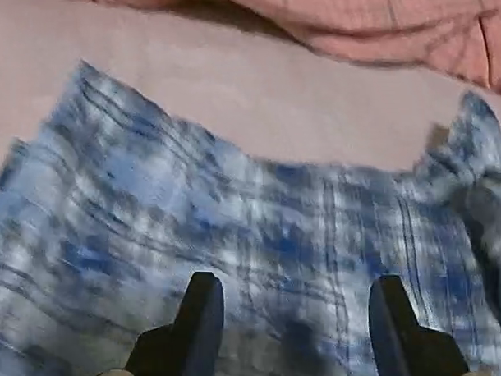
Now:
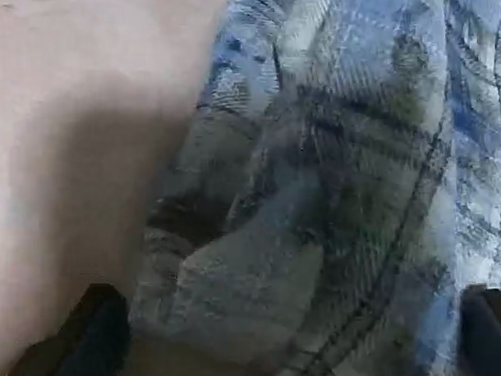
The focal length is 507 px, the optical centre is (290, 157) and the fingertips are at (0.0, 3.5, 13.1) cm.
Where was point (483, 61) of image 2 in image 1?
[135, 228]
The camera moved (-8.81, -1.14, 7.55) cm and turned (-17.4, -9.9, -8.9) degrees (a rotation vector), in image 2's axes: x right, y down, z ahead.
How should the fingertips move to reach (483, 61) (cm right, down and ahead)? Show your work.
In image 1: (135, 228)
Lens distortion: too large to triangulate
Depth by eye ≈ 14.4 cm
Right of the camera ≈ 5.9 cm
Down from the camera ≈ -2.9 cm
Offset = (right, down, depth) - fingertips = (5.9, -2.9, 14.4) - (0.0, 3.5, 13.1) = (5.9, -6.4, 1.3) cm
Would closing now pinch that exact spot? no
